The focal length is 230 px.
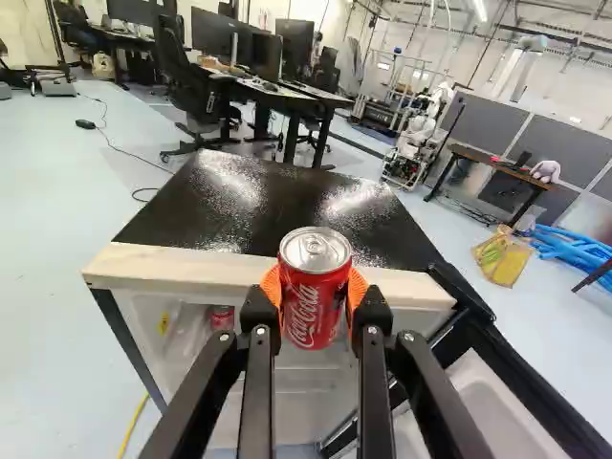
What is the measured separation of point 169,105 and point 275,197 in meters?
4.17

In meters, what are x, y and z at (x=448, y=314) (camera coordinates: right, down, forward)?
(0.186, 0.104, 0.319)

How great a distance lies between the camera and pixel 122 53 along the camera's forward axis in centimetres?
367.5

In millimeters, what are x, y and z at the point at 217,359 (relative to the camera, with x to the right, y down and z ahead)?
(-47, 58, 111)

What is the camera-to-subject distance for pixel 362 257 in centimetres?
33.8

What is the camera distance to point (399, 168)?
2699 millimetres

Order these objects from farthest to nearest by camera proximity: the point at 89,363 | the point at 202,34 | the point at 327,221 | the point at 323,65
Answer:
the point at 323,65
the point at 202,34
the point at 89,363
the point at 327,221

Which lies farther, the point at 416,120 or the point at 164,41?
the point at 416,120

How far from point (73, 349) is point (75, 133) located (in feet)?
7.66

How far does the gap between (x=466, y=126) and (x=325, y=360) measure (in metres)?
3.19

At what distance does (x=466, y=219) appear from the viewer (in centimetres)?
264.8

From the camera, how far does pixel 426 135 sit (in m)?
2.56

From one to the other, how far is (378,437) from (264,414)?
43 millimetres

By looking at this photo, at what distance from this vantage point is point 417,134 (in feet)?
8.41

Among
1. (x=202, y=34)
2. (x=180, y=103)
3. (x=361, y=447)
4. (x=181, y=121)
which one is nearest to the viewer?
(x=361, y=447)

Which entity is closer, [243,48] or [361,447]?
[361,447]

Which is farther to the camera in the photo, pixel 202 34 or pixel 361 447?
pixel 202 34

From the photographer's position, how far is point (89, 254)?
112.1cm

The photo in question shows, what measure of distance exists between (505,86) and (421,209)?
160.6 cm

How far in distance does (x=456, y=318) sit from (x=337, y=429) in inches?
23.97

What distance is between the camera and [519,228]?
8.492ft

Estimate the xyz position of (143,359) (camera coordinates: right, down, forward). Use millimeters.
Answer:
(-252, 177, 334)

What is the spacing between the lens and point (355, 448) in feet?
1.80
